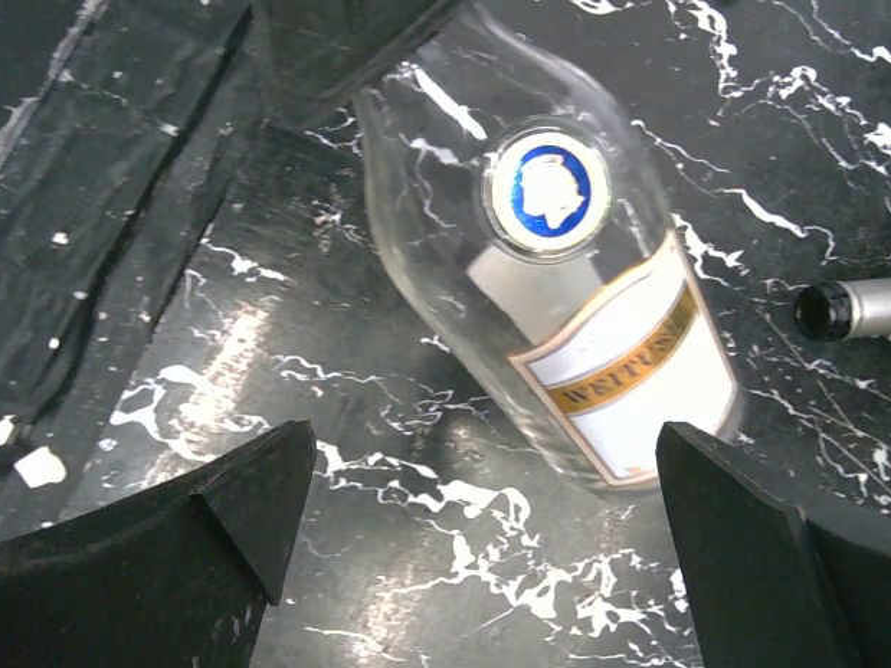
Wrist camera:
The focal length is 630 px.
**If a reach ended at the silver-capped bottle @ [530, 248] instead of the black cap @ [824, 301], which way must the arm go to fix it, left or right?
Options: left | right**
right

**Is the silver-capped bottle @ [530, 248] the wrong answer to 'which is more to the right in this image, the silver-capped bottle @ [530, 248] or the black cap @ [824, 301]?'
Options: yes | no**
yes

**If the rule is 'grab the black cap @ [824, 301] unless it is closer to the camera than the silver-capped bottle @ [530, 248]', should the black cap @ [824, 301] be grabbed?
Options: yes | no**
yes

